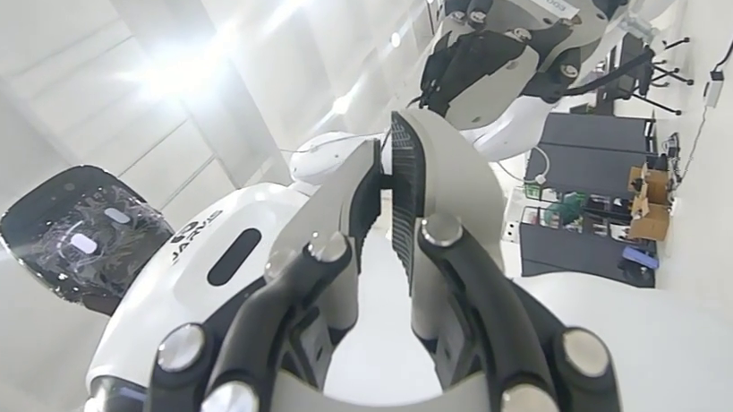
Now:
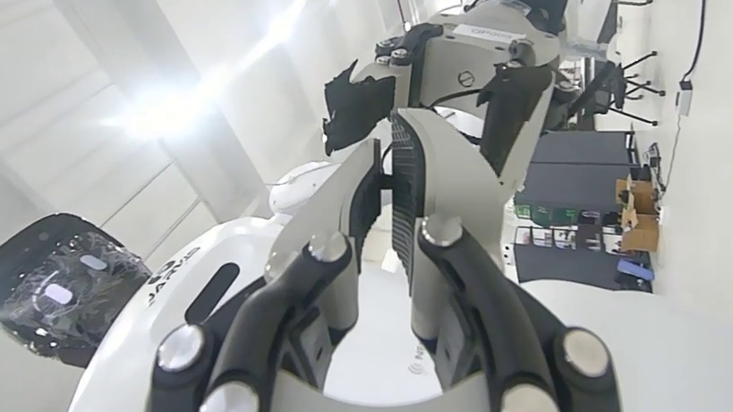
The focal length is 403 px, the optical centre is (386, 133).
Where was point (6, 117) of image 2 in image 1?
[30, 64]
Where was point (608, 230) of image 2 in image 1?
[616, 216]
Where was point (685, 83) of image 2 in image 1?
[716, 73]
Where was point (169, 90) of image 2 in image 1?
[188, 47]
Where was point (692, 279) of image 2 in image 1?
[698, 272]
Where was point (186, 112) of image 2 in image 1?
[204, 70]
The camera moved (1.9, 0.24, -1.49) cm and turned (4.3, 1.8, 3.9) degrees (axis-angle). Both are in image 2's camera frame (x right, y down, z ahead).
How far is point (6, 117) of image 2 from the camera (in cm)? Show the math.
Match in image 1: (30, 64)
Lens distortion: small
Corrected for the turn = (30, 64) rotated by (-4.3, -1.8, -3.9) degrees = (7, 118)
Parallax in x = 7 - 6 = 1 px, too small to triangulate
Depth by eye ≈ 266.2 cm
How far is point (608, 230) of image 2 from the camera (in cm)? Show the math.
Match in image 1: (616, 216)
Lens distortion: small
Corrected for the turn = (616, 216) rotated by (-4.3, -1.8, -3.9) degrees = (609, 231)
Parallax in x = 609 - 608 = 1 px, too small to triangulate
Depth by eye ≈ 415.0 cm
